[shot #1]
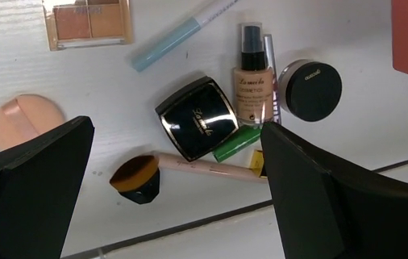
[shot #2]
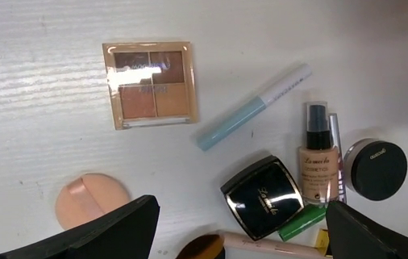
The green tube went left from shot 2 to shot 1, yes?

Yes.

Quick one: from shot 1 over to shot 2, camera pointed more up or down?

Up.

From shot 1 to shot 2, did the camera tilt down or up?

Up.

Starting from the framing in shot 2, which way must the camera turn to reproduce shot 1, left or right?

Right.

